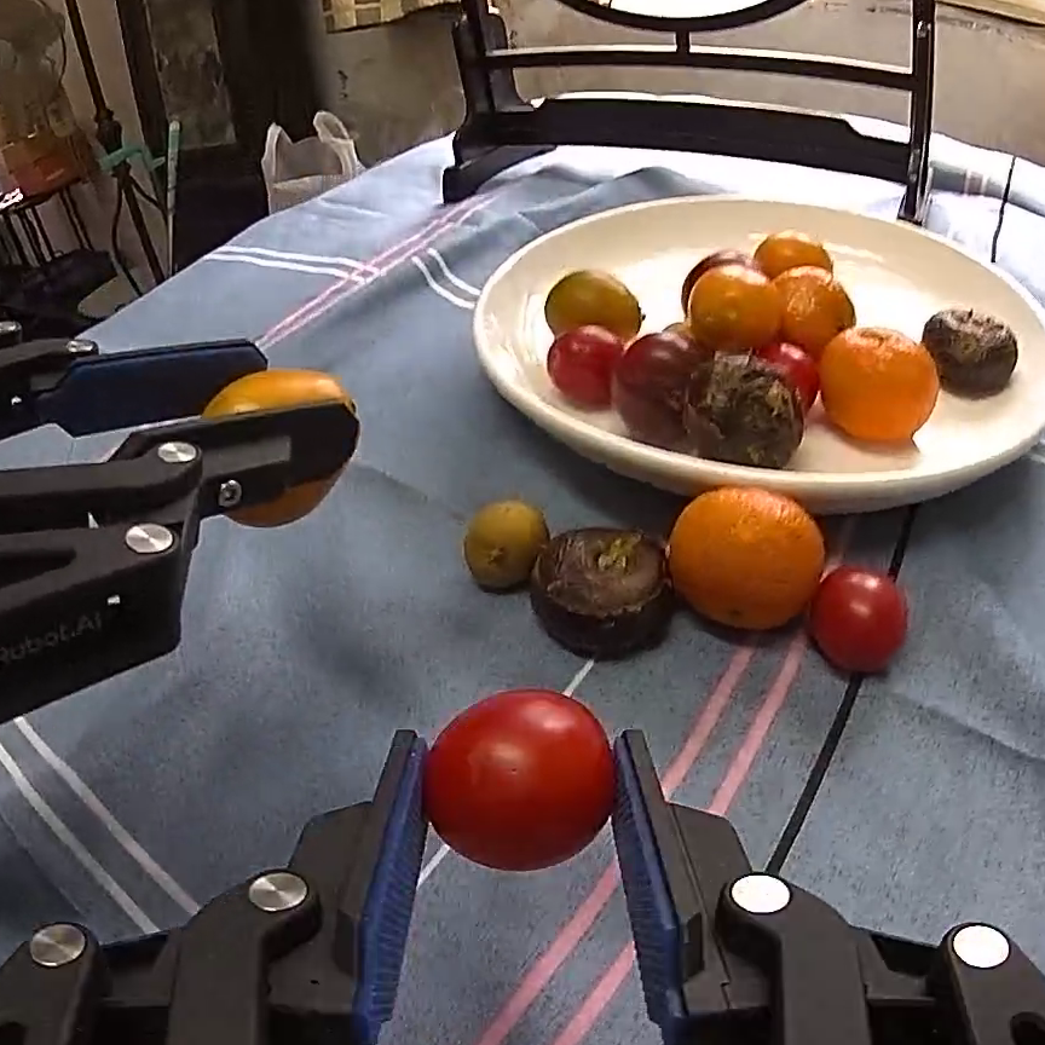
Would the dark brown wrinkled fruit seen at 600,584 have a bigger row number than the red fruit seen at 587,354 in an image array where row 0 is the top?
Yes.
To find the round white ceramic plate seen at 902,273 in a copy of this photo rotated 180 degrees, should you look on the right or left?
Left.
Rejecting the object shown lower in the frame, which of the red fruit seen at 587,354 or the small round red tomato seen at 519,780 would be chosen?
The red fruit.
If a sonar at the camera pinged, whose echo would come back last, the small round red tomato seen at 519,780 or the red fruit seen at 587,354?
The red fruit.
If depth is the z coordinate along the optical axis, pointing away from the lens, is the depth of the dark brown wrinkled fruit seen at 600,584 lower than that of the small round red tomato seen at 519,780?
No.
A horizontal line sweeps down the photo from the top edge. Which of the dark brown wrinkled fruit seen at 600,584 or the small round red tomato seen at 519,780 does it touch first?
The dark brown wrinkled fruit.
